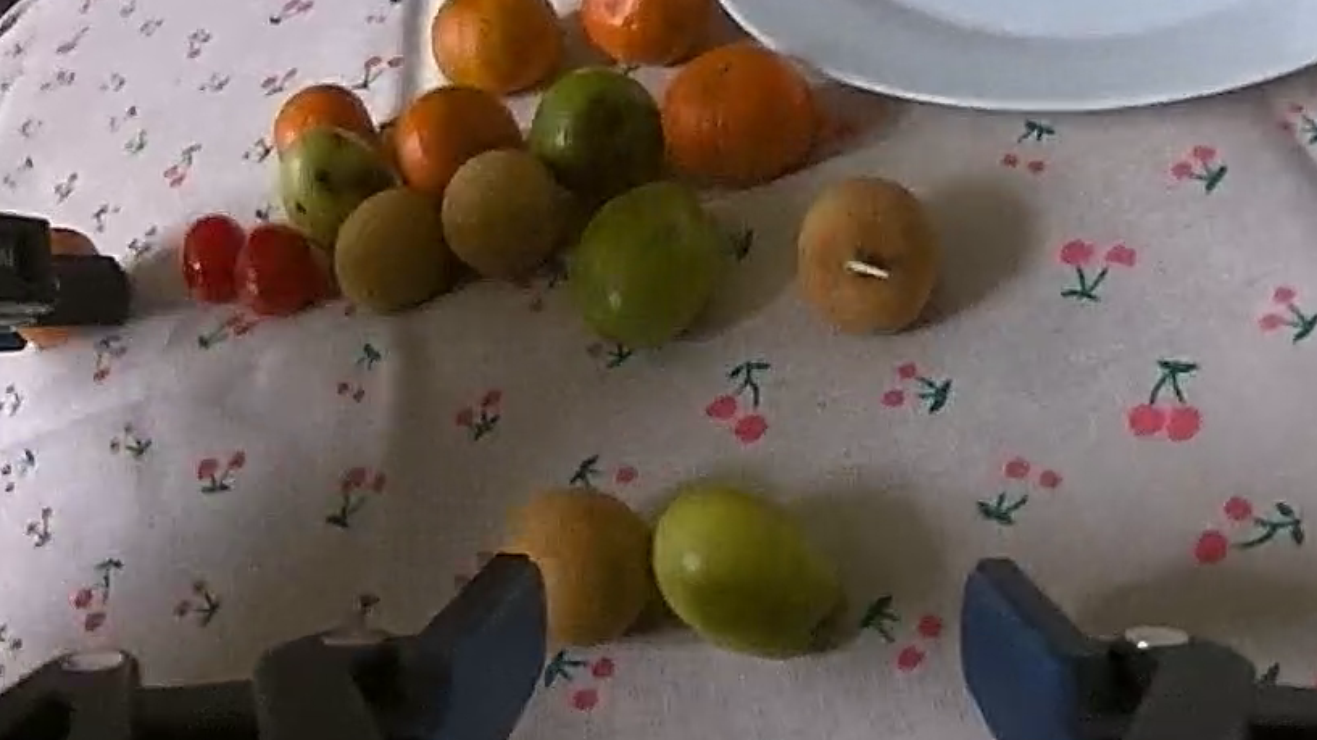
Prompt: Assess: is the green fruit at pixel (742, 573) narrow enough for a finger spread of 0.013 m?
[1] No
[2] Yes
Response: [1] No

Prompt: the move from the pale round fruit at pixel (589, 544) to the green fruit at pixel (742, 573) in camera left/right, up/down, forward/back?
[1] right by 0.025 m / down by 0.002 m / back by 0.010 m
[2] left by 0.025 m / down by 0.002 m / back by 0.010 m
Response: [1] right by 0.025 m / down by 0.002 m / back by 0.010 m

